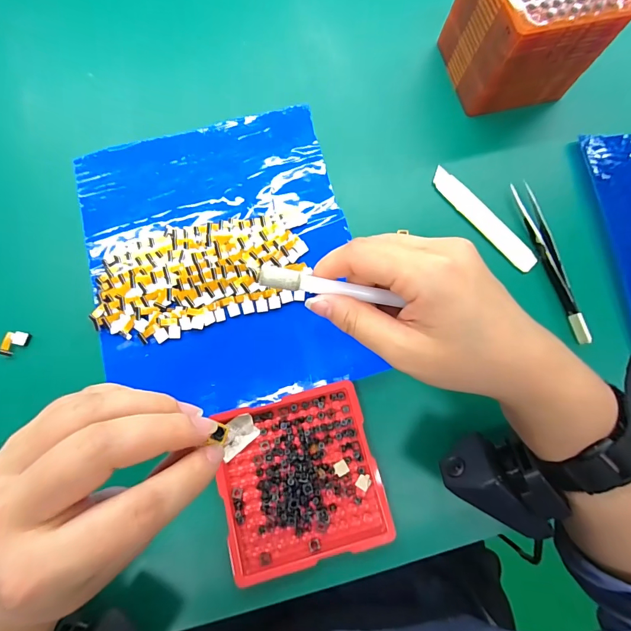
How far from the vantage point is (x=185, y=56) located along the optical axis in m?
0.326

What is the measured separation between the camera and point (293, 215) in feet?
0.947

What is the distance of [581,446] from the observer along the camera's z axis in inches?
7.48

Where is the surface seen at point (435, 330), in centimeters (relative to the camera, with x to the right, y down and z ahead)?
(5.3, 0.6, 17.1)

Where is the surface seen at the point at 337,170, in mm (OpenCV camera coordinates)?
(17, -117, 301)

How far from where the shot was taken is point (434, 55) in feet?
1.067

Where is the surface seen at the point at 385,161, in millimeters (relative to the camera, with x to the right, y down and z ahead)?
(56, -126, 306)

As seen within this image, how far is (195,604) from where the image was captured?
0.237 m

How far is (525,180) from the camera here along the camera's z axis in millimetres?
306

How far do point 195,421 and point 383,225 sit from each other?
0.667 ft

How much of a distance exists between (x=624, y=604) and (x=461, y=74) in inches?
14.91

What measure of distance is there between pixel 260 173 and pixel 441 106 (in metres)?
0.165

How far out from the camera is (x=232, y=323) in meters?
0.273

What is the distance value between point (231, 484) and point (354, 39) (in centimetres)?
37.9

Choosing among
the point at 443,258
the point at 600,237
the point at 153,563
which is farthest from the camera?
the point at 600,237

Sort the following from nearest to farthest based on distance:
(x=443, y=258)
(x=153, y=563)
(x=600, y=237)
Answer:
(x=443, y=258) < (x=153, y=563) < (x=600, y=237)

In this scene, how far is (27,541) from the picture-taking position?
0.122 meters

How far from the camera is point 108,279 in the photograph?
0.899 ft

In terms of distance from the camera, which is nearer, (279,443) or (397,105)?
(279,443)

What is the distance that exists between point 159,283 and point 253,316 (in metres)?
0.074

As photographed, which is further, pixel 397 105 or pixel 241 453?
pixel 397 105

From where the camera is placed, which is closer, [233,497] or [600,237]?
[233,497]
